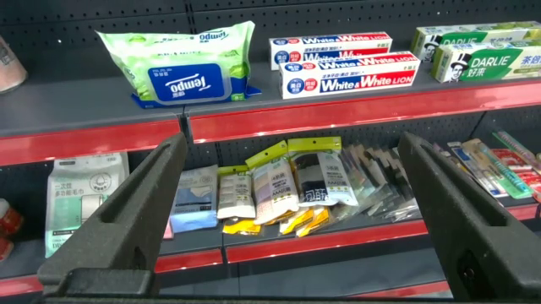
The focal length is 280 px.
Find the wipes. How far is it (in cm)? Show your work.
Location: (183, 62)
Endpoints: (121, 70), (248, 61)
Span in pixels = √((248 − 121)² + (70 − 61)²) = 127 px
Actual span ≈ 16.7 cm
Depth = focal length × actual span / span in pixels = 280 × 16.7 / 127 = 36.8 cm
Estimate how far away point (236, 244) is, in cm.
69.7
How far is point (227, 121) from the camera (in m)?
0.407
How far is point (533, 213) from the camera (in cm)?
80.1
